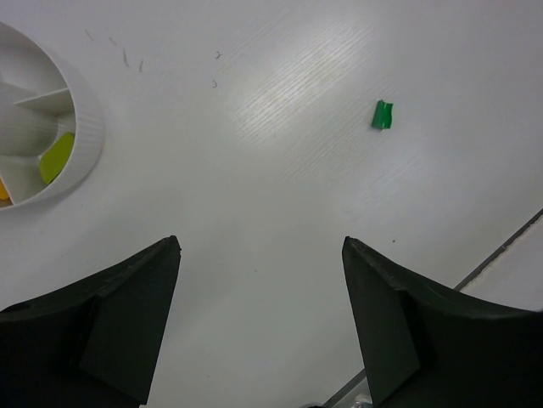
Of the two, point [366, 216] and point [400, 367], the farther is point [366, 216].
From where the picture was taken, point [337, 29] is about 38.1 cm away.
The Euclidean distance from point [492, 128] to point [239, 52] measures 33.9 cm.
